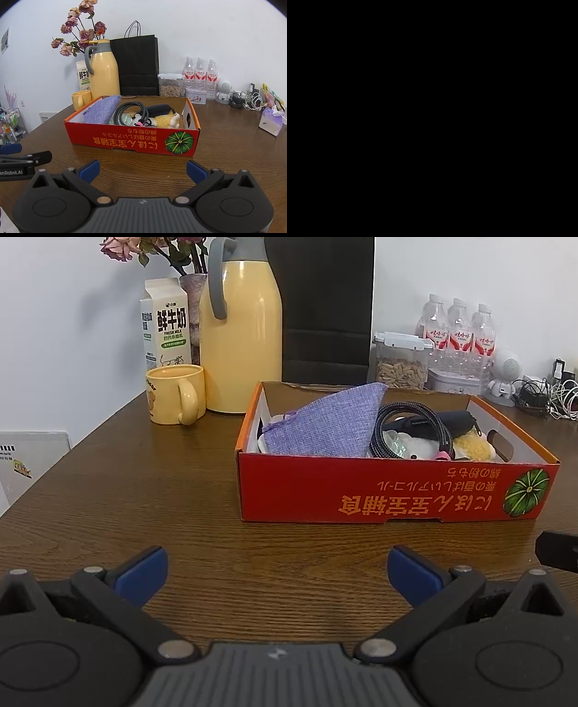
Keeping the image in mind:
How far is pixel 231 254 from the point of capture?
45.3 centimetres

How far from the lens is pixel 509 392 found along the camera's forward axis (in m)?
0.71

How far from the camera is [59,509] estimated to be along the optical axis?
0.31 m

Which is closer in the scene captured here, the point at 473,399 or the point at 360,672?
the point at 360,672

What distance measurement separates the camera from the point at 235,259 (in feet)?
1.50

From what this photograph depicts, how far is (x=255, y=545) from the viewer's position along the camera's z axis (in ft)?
0.94

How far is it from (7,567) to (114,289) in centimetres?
72.1

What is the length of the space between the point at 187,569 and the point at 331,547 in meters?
0.12

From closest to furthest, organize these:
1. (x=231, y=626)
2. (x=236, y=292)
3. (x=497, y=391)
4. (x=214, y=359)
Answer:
(x=231, y=626)
(x=236, y=292)
(x=214, y=359)
(x=497, y=391)

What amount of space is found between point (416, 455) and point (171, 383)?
0.35 metres

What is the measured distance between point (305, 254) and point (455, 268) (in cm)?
36.3

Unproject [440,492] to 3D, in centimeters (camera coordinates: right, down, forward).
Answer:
(13.7, 1.9, 29.2)

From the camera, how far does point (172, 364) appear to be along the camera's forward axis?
1.983ft

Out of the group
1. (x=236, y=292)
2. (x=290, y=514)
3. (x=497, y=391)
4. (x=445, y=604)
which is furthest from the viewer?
(x=497, y=391)

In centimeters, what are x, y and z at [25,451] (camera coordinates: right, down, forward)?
(-88.0, -6.3, 90.8)

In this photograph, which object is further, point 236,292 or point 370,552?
point 236,292

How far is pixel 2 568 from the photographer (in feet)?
0.74

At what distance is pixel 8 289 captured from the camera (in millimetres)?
655

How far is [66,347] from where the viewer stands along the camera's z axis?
29.64 inches

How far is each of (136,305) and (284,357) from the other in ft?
1.32

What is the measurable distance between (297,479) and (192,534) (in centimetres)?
10.5

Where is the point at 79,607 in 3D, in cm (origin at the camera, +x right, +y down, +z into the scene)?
(-5.7, 3.8, 7.7)
